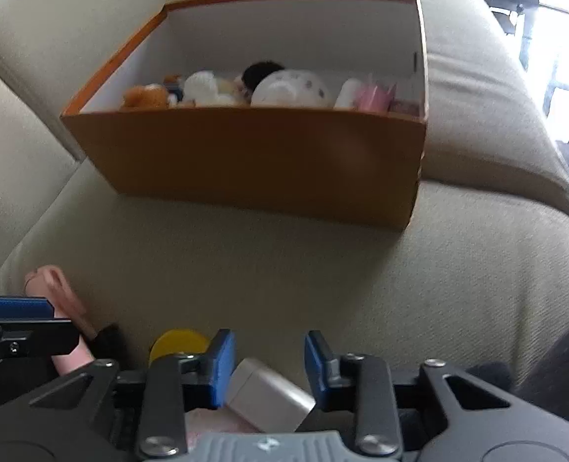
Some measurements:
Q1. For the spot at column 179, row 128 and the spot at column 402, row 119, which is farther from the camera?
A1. the spot at column 179, row 128

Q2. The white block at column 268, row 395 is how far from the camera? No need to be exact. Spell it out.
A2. twenty-two centimetres

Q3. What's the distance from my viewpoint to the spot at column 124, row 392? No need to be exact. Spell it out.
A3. seven centimetres

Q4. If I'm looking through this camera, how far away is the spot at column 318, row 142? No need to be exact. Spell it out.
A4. twenty-four centimetres

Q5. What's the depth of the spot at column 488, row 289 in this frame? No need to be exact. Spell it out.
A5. twenty-five centimetres

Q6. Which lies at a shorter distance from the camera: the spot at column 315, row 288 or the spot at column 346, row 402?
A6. the spot at column 346, row 402

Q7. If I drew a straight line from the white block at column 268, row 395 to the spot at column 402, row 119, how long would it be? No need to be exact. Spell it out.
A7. nineteen centimetres

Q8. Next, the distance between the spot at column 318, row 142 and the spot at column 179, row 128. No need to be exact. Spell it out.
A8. eleven centimetres

